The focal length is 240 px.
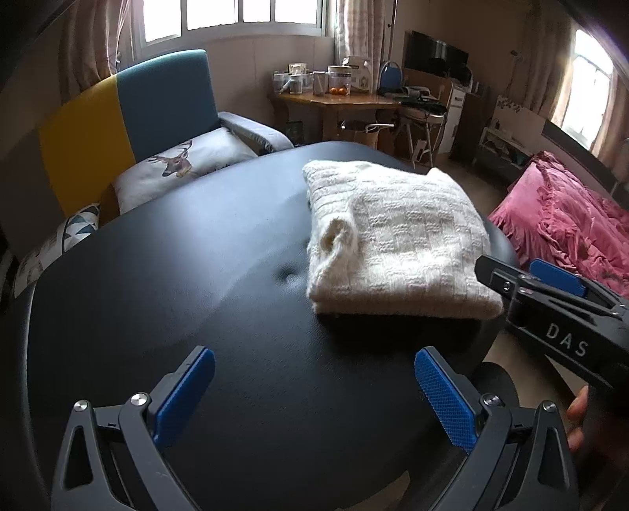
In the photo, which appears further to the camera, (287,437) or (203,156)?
(203,156)

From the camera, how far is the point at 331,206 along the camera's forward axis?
24.1cm

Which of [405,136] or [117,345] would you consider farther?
[405,136]

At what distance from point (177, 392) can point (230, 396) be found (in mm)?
144

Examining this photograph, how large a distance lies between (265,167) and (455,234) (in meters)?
0.384

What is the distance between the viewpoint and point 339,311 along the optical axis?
223mm

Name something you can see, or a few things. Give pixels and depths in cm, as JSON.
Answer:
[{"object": "black desk", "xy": [177, 283], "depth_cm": 27.1}]

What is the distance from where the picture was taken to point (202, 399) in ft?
0.619

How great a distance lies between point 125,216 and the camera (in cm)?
36.9

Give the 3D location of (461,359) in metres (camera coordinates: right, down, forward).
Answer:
(0.157, 0.088, 0.214)

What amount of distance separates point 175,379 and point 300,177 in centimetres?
42.0

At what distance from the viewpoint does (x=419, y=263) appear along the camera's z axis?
0.213m

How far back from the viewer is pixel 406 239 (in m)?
0.232

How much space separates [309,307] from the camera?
255mm

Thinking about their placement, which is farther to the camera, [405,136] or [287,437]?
[405,136]

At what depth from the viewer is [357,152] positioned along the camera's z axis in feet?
1.700

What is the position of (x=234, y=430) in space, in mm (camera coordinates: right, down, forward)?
(-69, 134, 174)

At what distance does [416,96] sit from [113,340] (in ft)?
5.891
